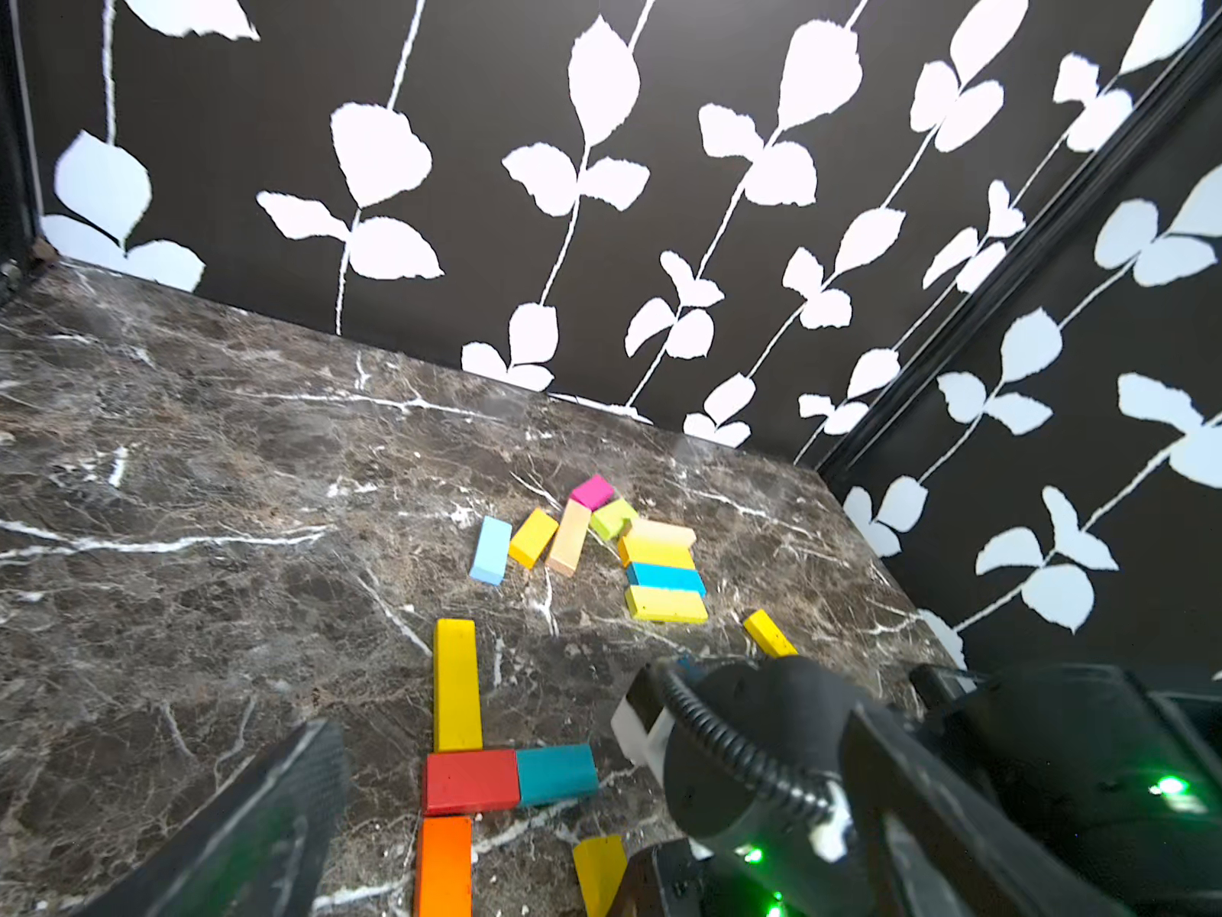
Out of the red block at 473,781 and the long yellow block at 539,526, which is closer in?

The red block

Next: overall length of the red block at 473,781.

5.9 cm

Tell me how far into the scene the teal block at 554,772 sits, measured from the camera.

35.6 cm

